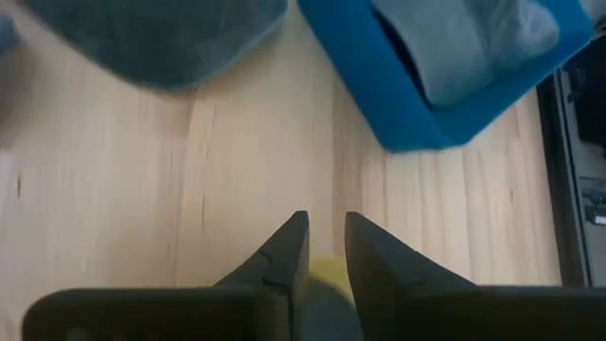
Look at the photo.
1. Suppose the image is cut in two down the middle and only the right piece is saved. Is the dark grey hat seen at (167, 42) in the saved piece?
no
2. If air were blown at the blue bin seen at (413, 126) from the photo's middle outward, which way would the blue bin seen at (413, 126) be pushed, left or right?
right
